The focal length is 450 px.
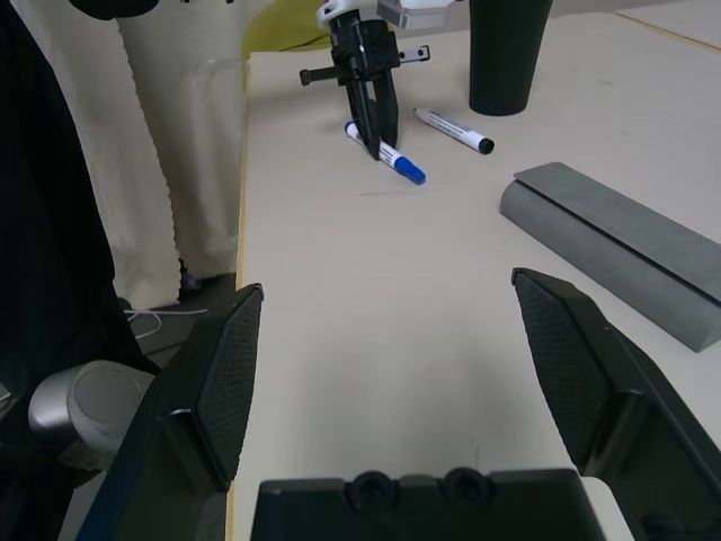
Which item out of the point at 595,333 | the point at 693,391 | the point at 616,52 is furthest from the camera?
the point at 616,52

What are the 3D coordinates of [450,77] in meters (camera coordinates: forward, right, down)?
(0.567, 0.124, -0.248)

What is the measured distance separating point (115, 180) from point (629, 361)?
1.29 meters

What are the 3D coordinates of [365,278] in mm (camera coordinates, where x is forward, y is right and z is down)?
(298, 8, 6)

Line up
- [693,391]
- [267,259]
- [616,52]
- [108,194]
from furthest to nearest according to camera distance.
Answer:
[108,194], [616,52], [267,259], [693,391]

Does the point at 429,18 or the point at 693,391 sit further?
the point at 429,18

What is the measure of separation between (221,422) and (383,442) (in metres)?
0.14

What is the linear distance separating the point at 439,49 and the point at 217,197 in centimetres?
84.1

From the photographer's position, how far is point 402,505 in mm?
60

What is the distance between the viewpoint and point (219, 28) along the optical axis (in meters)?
1.03

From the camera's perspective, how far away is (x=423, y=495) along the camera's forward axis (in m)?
0.06

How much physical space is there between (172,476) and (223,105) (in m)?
1.20

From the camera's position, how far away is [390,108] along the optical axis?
0.41 meters

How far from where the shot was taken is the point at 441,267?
30.1cm

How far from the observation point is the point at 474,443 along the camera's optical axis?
206 millimetres

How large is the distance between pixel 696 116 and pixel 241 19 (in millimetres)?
949

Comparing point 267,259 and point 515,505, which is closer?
point 515,505

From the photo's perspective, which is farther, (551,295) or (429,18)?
(429,18)

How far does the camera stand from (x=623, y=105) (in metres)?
0.47

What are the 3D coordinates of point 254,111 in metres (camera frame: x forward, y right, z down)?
(0.535, -0.121, -0.193)

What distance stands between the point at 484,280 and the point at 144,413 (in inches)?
9.60

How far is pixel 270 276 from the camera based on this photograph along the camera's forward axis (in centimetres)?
30.7

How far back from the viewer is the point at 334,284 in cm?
29.6
